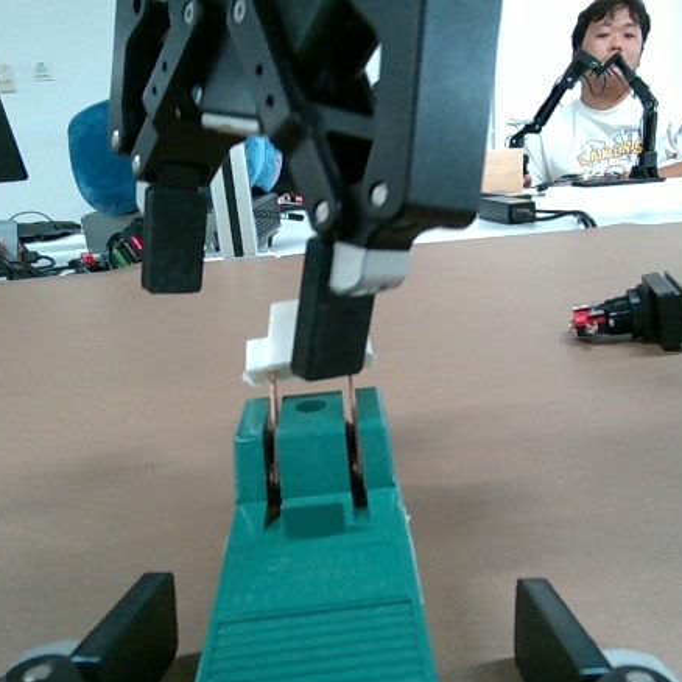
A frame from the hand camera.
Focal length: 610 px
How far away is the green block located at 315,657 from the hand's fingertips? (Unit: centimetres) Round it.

6 centimetres

